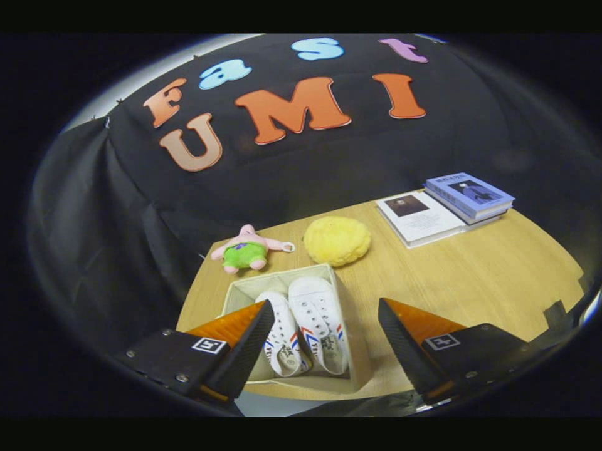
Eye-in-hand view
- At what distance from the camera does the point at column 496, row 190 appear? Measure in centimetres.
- 38.6 cm
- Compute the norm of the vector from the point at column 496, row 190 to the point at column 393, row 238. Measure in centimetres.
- 37.8 cm
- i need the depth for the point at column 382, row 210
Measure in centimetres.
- 63.6 cm
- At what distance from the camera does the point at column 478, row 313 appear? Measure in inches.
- 9.1 in
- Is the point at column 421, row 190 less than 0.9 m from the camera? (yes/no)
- yes
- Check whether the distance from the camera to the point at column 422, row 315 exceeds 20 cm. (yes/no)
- no
